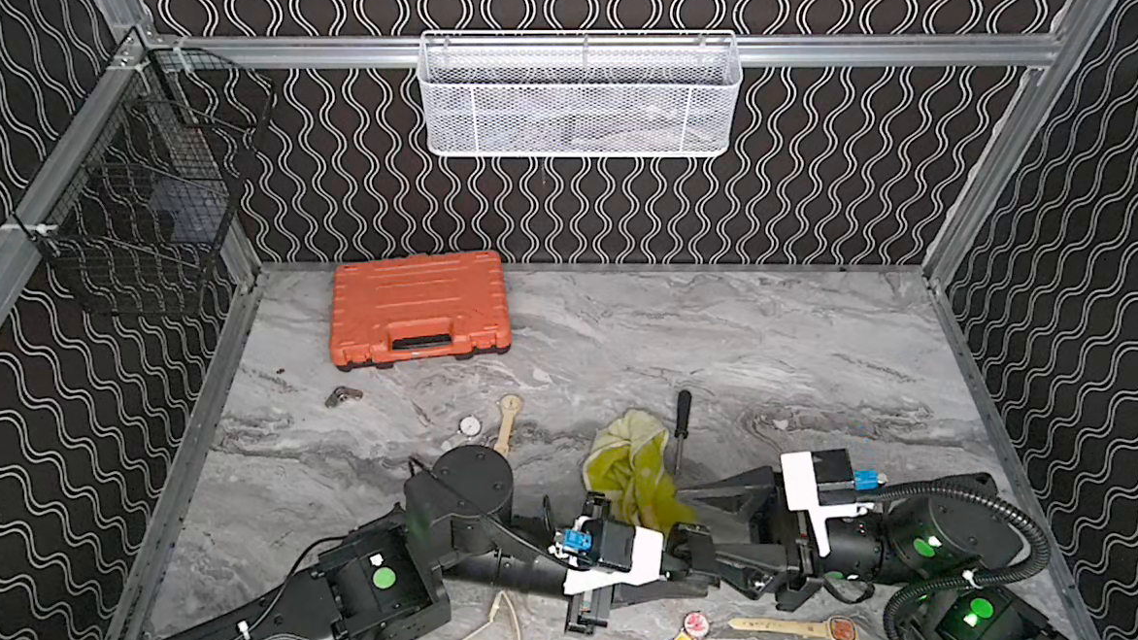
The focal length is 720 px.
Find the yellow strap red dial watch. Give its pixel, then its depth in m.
(695, 625), 0.857 m
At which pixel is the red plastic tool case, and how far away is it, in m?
(452, 306), 1.117 m
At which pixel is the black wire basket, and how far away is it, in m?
(138, 212), 0.963 m
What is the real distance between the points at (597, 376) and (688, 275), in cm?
26.8
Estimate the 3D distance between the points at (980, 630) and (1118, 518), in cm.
49.0
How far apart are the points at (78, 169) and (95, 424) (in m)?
0.302
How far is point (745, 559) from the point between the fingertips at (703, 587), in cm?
4.0
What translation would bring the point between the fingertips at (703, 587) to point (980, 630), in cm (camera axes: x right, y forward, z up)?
20.0, -1.9, -2.6
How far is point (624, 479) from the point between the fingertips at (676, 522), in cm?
38.3
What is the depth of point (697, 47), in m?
0.927
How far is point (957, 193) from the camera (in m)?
1.153
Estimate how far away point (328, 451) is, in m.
1.014
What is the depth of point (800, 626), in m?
0.859
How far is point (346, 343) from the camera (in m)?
1.066
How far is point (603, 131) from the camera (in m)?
0.915
